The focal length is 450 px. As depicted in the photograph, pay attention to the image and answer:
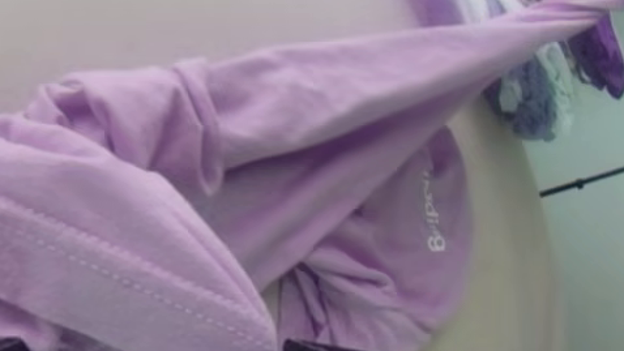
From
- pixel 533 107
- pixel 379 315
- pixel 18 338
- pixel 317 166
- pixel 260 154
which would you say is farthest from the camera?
pixel 533 107

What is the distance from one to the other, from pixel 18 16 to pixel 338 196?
19.8 centimetres

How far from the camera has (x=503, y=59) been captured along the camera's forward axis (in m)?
0.31

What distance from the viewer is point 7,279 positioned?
8.8 centimetres

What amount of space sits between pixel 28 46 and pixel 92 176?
5.04 inches

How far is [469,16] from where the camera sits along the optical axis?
0.52 meters

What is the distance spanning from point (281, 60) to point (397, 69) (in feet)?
0.26

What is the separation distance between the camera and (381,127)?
0.28 metres

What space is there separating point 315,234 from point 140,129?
0.13 meters

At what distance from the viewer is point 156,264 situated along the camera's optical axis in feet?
0.34

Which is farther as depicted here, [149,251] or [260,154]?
[260,154]

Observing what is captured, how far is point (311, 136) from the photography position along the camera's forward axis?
226 mm

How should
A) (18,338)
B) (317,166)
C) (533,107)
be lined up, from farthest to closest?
(533,107), (317,166), (18,338)

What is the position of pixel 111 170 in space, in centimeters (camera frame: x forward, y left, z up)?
(10.5, 5.0, 0.2)

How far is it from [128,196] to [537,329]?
2.179 ft

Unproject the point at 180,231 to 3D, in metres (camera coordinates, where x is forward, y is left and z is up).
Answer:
(0.108, 0.032, -0.014)

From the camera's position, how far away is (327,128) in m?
0.23

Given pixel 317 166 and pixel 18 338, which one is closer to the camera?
pixel 18 338

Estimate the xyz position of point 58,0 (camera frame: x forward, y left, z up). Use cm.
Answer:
(19.9, 12.5, 9.8)

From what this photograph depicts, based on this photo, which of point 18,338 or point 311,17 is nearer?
point 18,338

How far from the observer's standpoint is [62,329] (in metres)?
0.10

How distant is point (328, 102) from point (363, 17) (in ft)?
0.75

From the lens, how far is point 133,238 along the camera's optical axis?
0.10 meters
